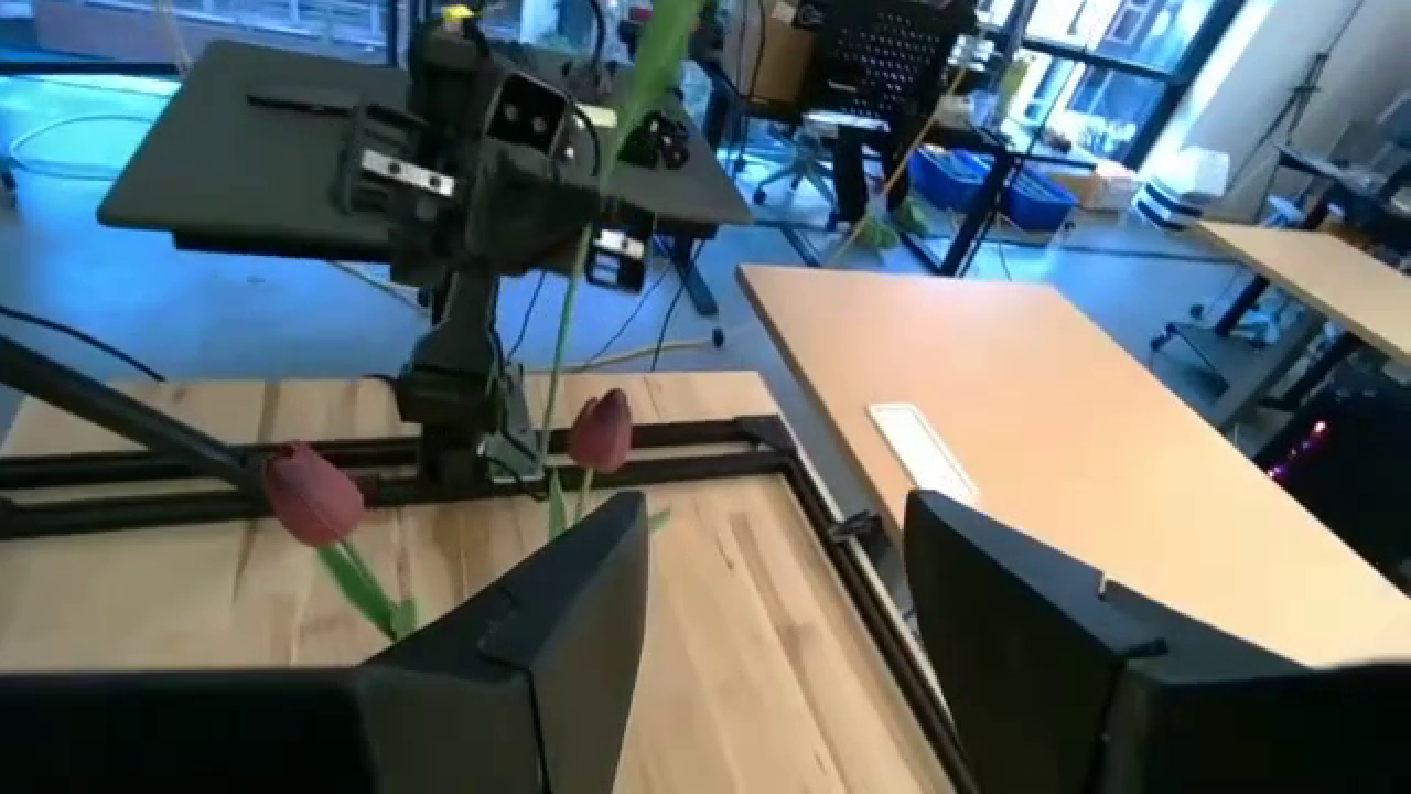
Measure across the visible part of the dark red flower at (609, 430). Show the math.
True size ≈ 3.1 cm
Endpoints: (575, 425), (629, 434)
Apparent size = √((629 − 575)² + (434 − 425)²) = 55 px
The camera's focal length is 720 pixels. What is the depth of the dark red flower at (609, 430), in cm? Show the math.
Depth = focal length × true size / apparent size = 720 × 3.1 / 55 = 40.6 cm
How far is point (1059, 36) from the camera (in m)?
4.192
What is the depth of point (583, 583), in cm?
7.3
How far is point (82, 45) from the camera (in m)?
2.473
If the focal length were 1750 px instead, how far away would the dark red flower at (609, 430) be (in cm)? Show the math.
Depth = focal length × true size / apparent size = 1750 × 3.1 / 55 = 98.6 cm
